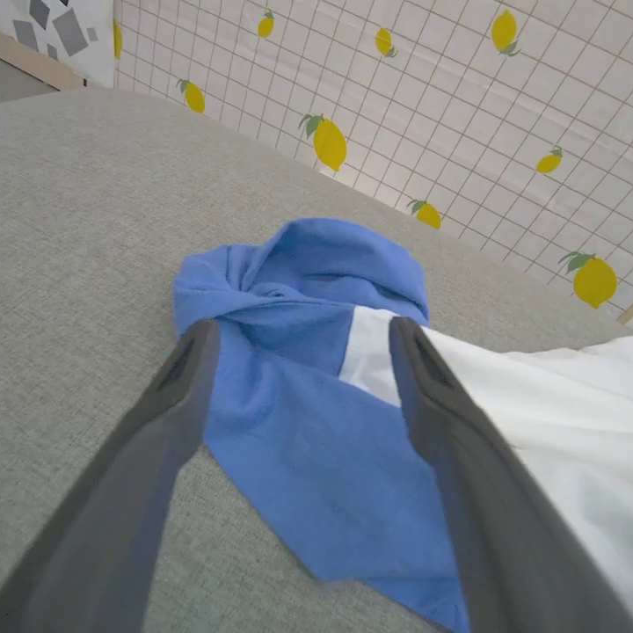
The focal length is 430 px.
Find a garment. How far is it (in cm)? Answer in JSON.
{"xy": [307, 440], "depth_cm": 17.8}
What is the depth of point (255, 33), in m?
0.846
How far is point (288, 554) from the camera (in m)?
0.157
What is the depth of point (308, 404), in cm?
18.3
